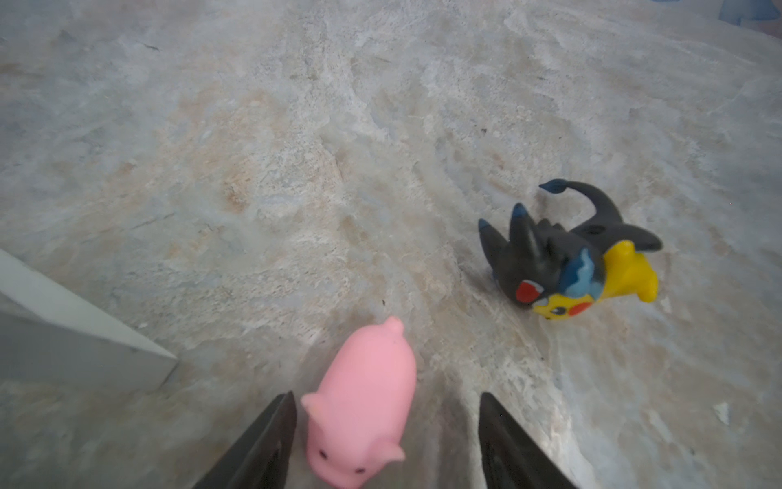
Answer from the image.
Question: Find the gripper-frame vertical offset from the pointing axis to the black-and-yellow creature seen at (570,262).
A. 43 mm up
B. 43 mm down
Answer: A.

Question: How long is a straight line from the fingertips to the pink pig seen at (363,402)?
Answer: 14 mm

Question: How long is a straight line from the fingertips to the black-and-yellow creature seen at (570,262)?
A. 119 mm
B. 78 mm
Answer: B.

